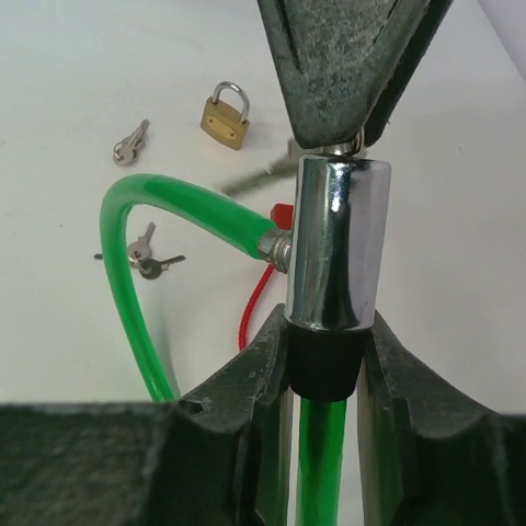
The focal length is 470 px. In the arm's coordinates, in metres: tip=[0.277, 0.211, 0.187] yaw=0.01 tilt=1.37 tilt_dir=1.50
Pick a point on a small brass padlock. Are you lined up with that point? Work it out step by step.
Small brass padlock: at (225, 123)
Going straight down, the gripper lands at: (328, 316)
Gap right in the image ≈ -0.026 m
Gap up in the image ≈ 0.216 m
Image right, in the arm's axes = (cos(yaw), sin(yaw)) = (cos(0.01), sin(0.01)) = (1.000, 0.010)
Image up, in the arm's axes = (-sin(yaw), cos(yaw)) = (-0.010, 1.000)
Move = gap right × image right + gap up × image up = -0.026 × (1.000, 0.010) + 0.216 × (-0.010, 1.000) = (-0.028, 0.216) m
New position = tip + move = (0.277, 0.211) + (-0.028, 0.216) = (0.249, 0.427) m
Length of the move = √((-0.028)² + 0.216²) = 0.218 m
Lined up (within 0.02 m)? 0.218 ≥ 0.02, so no
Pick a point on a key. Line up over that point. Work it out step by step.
Key: at (127, 147)
Going straight down, the gripper lands at: (328, 316)
Gap right in the image ≈ -0.092 m
Gap up in the image ≈ 0.184 m
Image right, in the arm's axes = (cos(yaw), sin(yaw)) = (cos(0.01), sin(0.01)) = (1.000, 0.010)
Image up, in the arm's axes = (-sin(yaw), cos(yaw)) = (-0.010, 1.000)
Move = gap right × image right + gap up × image up = -0.092 × (1.000, 0.010) + 0.184 × (-0.010, 1.000) = (-0.094, 0.183) m
New position = tip + move = (0.277, 0.211) + (-0.094, 0.183) = (0.183, 0.394) m
Length of the move = √((-0.094)² + 0.183²) = 0.206 m
Lined up to begin with (within 0.02 m)? 0.206 ≥ 0.02, so no
